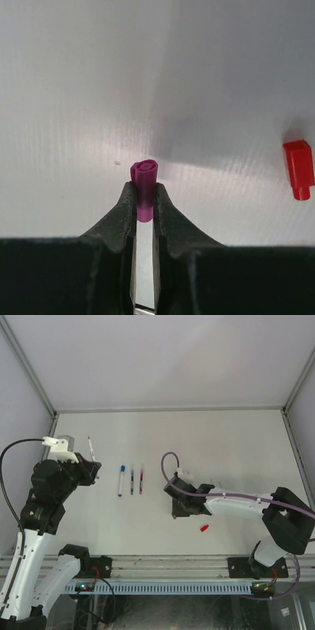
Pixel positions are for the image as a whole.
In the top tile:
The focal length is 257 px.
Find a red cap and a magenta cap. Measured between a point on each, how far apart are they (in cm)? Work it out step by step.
Red cap: at (298, 167), depth ≈ 13.8 cm
Magenta cap: at (146, 173), depth ≈ 13.1 cm
Offset in the image plane ≈ 8.3 cm
Depth offset = 13.8 - 13.1 = 0.7 cm
Distance = √(offset in the image plane² + depth offset²) = √(8.3² + 0.7²) = 8.3 cm
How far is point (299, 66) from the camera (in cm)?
13.0
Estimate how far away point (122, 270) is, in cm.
6.4
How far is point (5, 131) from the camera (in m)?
0.19
